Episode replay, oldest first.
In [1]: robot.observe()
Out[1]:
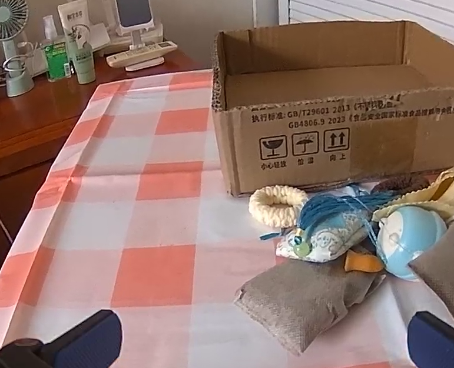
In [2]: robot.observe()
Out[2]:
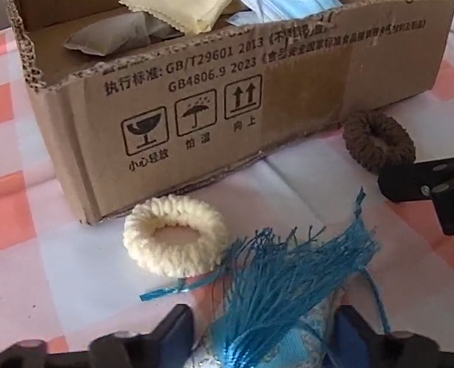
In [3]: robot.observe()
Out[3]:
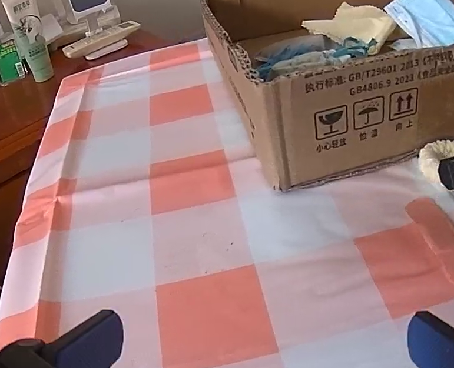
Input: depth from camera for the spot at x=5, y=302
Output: 24.4 centimeters
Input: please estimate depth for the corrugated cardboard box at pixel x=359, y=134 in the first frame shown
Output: 32.4 centimeters
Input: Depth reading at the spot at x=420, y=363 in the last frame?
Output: 11.8 centimeters
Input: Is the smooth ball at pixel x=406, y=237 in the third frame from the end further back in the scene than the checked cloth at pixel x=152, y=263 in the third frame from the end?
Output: no
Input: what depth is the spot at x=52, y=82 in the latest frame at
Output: 64.9 centimeters
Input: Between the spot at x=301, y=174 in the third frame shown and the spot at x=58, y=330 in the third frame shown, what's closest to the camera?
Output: the spot at x=58, y=330 in the third frame shown
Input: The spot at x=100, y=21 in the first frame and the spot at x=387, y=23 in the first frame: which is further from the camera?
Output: the spot at x=100, y=21 in the first frame
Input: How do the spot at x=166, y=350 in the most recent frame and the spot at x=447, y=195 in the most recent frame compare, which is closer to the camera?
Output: the spot at x=166, y=350 in the most recent frame
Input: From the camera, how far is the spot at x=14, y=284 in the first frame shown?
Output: 29.4 centimeters
